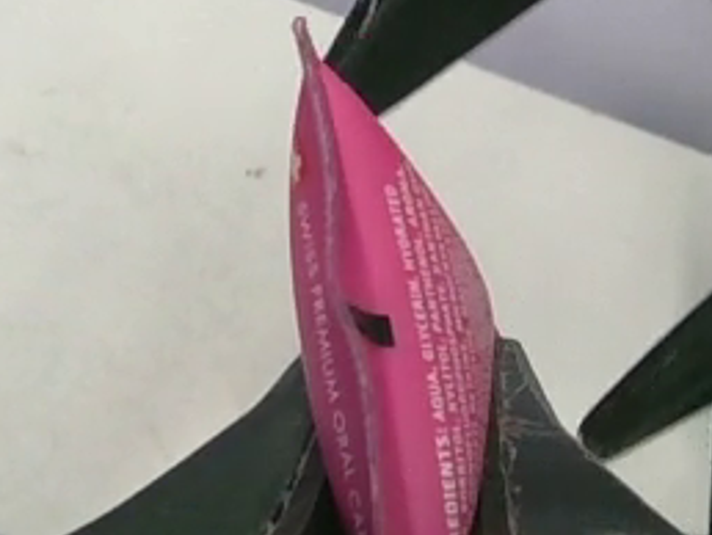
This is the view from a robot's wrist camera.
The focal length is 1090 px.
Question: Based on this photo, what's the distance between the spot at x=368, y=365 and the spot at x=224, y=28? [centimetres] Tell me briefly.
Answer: Straight line: 71.8 centimetres.

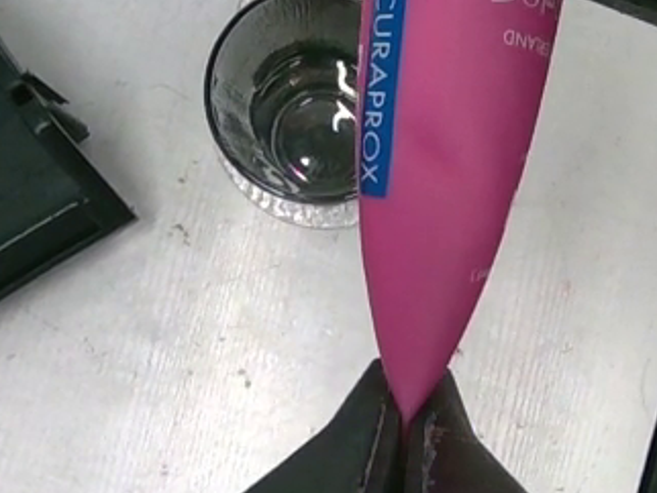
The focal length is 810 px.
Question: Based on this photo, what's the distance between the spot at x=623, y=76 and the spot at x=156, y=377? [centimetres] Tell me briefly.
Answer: Straight line: 29.1 centimetres.

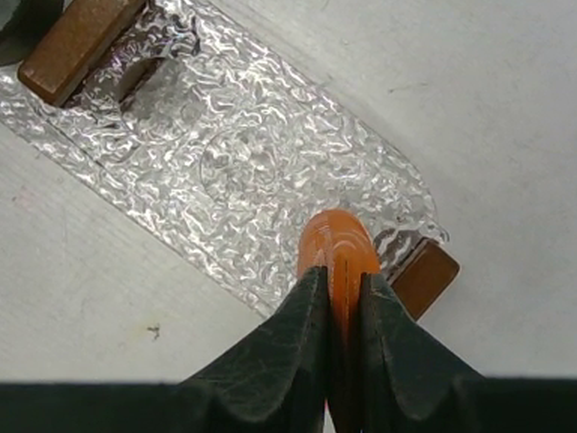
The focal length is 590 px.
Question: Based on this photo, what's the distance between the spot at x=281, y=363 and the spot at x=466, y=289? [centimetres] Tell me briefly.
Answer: Straight line: 25.8 centimetres.

